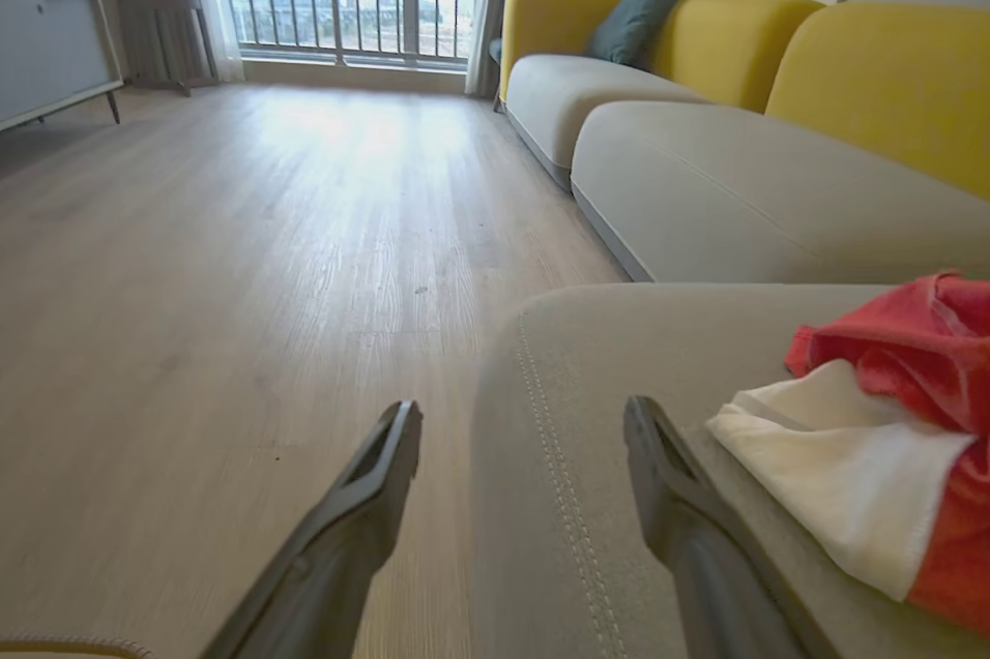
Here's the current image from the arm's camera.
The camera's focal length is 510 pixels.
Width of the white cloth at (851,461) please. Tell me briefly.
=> The white cloth at (851,461): about 0.110 m.
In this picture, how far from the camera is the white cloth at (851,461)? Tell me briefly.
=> Around 0.243 m.
